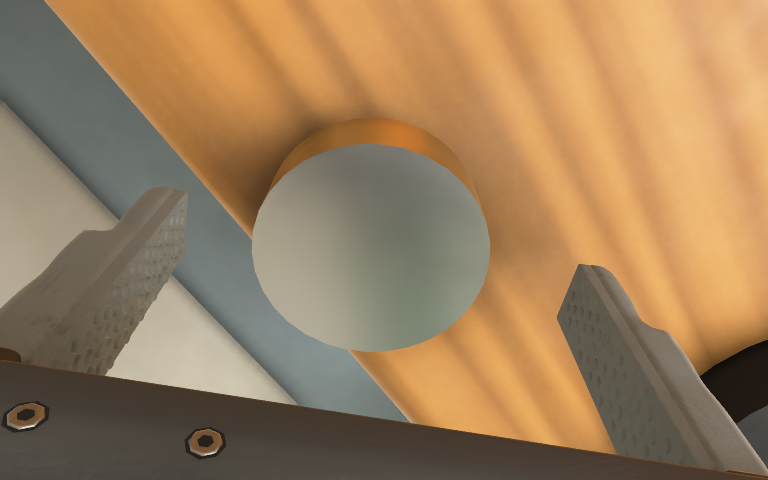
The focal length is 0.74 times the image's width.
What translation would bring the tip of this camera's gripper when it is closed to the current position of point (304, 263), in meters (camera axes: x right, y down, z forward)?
(-0.023, 0.002, 0.005)

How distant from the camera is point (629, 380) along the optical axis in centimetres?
12.6

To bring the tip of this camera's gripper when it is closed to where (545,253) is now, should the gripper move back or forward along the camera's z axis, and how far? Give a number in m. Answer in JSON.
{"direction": "forward", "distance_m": 0.031}

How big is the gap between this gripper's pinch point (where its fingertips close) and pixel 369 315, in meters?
0.023

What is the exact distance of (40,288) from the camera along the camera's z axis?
0.106 m

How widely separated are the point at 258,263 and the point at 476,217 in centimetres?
6.5

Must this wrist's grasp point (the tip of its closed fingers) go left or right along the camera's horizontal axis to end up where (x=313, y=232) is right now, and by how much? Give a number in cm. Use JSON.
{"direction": "left", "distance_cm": 2.0}

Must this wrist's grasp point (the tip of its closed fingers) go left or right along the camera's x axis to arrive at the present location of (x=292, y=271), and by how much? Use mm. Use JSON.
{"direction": "left", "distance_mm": 27}

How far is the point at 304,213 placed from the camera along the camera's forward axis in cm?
16.2

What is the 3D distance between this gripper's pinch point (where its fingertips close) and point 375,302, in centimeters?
1.8

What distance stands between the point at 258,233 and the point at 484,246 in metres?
0.066

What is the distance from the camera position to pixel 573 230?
0.192 metres

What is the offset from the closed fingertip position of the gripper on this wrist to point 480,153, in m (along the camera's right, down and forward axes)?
(0.031, -0.032, 0.015)

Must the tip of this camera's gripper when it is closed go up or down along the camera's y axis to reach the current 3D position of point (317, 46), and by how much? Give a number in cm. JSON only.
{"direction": "up", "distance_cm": 6.1}

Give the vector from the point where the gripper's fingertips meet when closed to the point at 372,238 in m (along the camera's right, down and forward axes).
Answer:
(-0.003, -0.005, 0.001)

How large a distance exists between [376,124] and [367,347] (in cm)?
7.0

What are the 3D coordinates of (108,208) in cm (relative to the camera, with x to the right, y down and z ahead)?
(-48.5, -5.5, 100.7)

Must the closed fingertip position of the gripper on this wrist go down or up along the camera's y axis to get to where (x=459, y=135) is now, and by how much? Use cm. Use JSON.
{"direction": "up", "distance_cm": 3.7}

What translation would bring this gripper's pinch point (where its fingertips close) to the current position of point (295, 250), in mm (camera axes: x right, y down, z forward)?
(-25, -2, 3)

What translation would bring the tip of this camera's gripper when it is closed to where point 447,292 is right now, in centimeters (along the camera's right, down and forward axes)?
(2.0, 1.1, 0.9)
